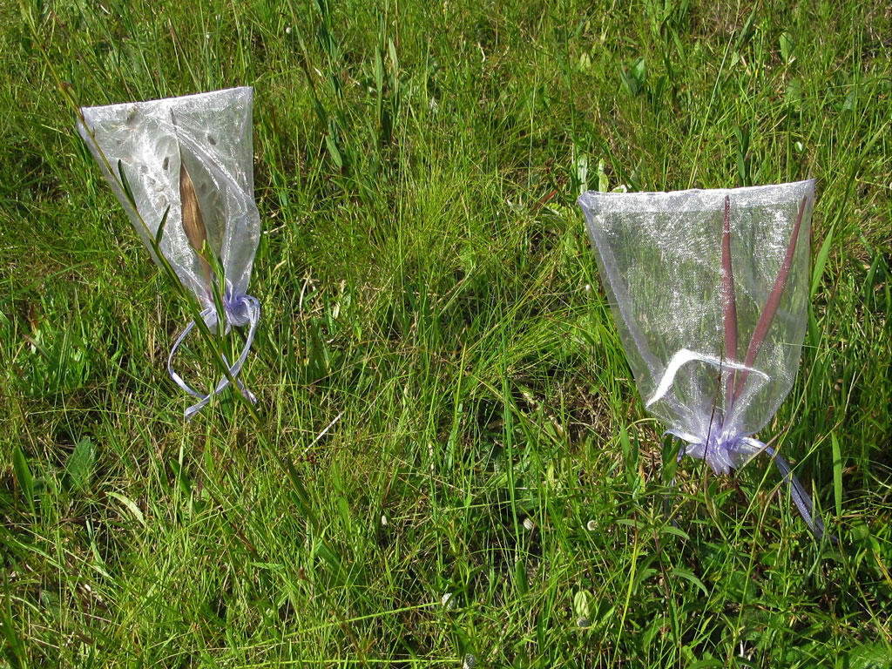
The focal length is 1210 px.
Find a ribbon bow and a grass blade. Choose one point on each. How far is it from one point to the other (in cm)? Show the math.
Ribbon bow: at (739, 456), depth ≈ 67.2 cm
Grass blade: at (23, 477), depth ≈ 73.9 cm
Gap across the image ≈ 41.9 cm
Depth gap = 73.9 - 67.2 = 6.7 cm
Straight-line distance = √(gap across the image² + depth gap²) = √(41.9² + 6.7²) = 42.4 cm
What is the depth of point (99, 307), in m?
0.832
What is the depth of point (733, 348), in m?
0.652
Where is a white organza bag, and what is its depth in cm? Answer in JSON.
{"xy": [710, 308], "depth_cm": 65.7}
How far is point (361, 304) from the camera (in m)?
0.822
